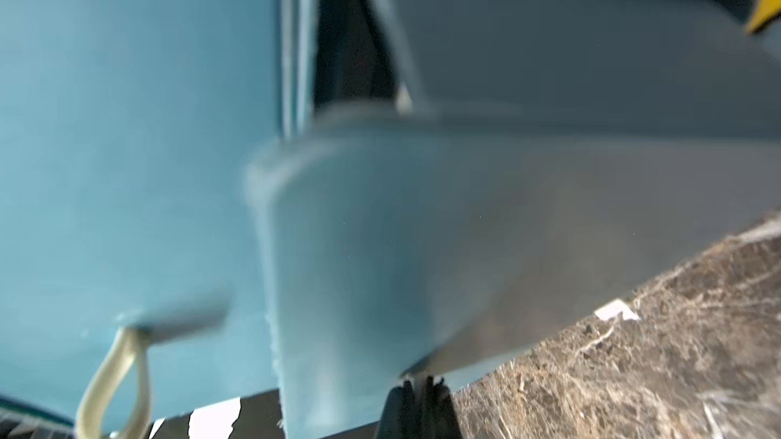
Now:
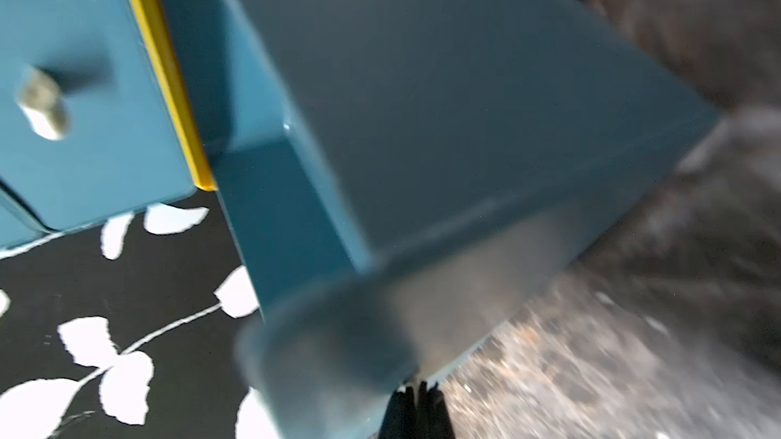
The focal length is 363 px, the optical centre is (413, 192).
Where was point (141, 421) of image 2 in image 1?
out of view
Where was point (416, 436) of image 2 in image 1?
on the gripper
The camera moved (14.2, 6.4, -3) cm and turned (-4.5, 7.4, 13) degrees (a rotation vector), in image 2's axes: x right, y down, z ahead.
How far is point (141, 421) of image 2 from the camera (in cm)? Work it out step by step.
Same point in image 1: out of view, so can't triangulate
Estimated depth ≈ 51.6 cm
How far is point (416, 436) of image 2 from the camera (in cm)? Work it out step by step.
Same point in image 1: it moves with the camera, so can't triangulate
Estimated depth ≈ 7.3 cm
